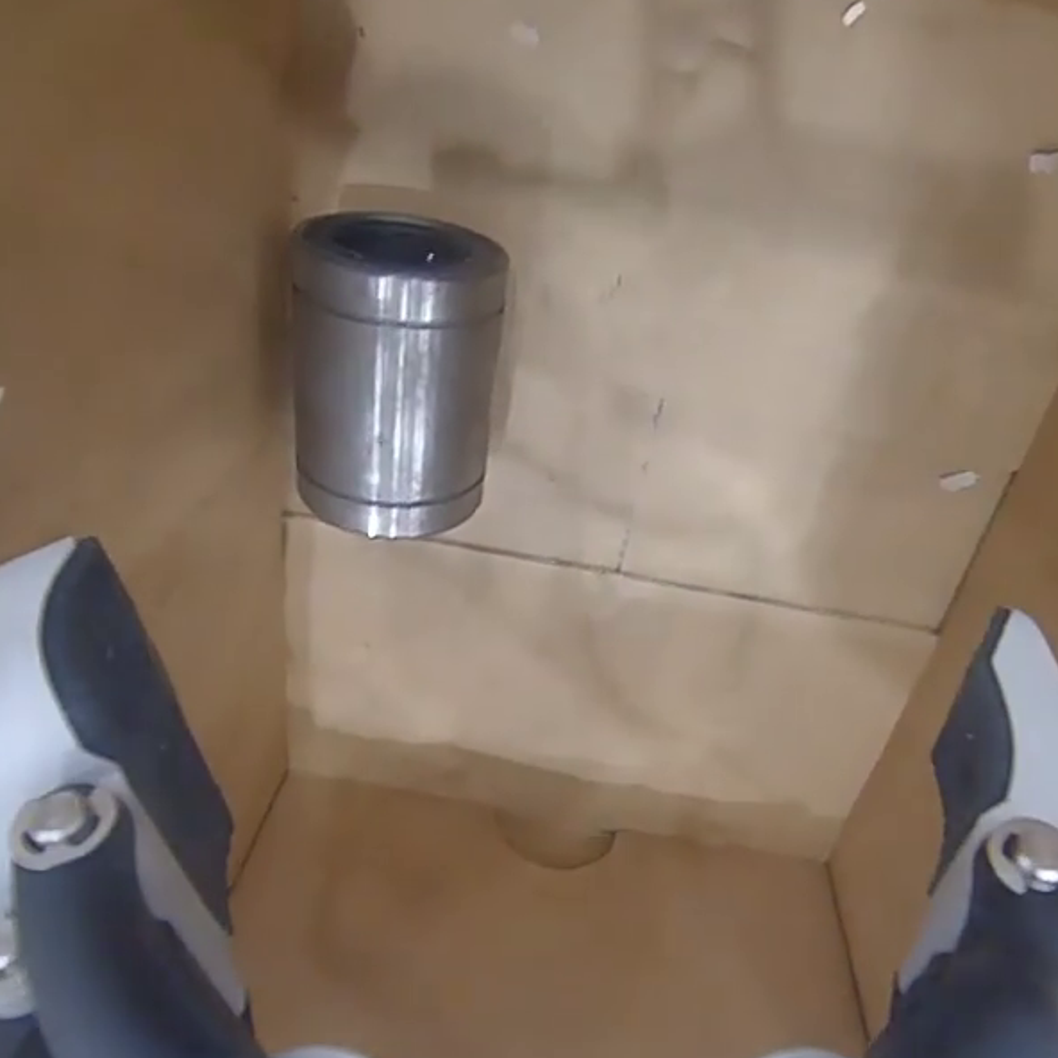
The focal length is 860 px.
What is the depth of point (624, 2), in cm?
20.0
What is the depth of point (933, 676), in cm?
28.8
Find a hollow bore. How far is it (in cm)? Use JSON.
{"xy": [399, 390], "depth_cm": 19.9}
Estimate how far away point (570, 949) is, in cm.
29.5
